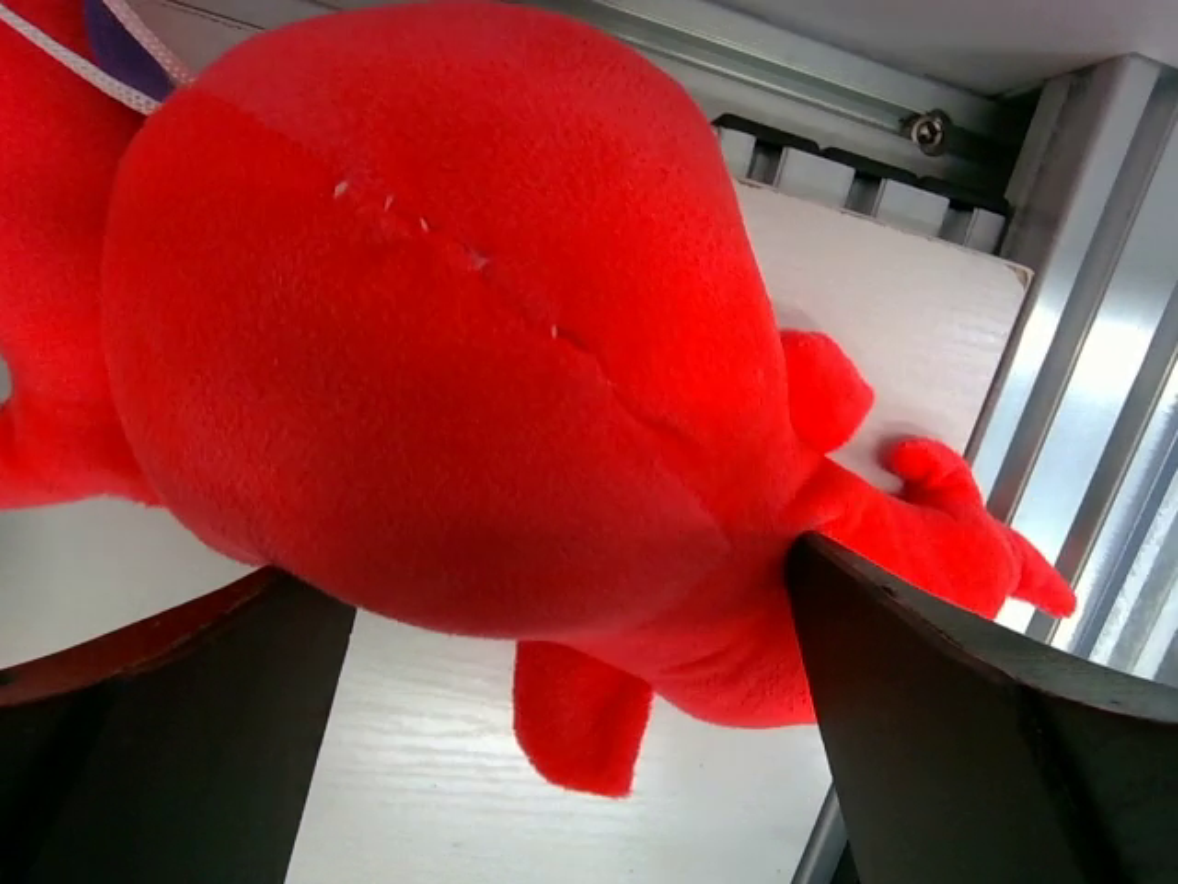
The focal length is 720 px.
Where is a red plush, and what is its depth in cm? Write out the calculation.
Pixel: (424, 330)
Opposite edges: (387, 615), (660, 74)
Size in pixels = sqrt((660 - 387)^2 + (615 - 74)^2) = 606 px
Real size ≈ 8.7 cm
Depth = focal length * real size / size in pixels = 720 * 8.7 / 606 = 10.3 cm
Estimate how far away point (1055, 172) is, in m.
0.20
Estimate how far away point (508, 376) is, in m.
0.10
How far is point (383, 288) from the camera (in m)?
0.09
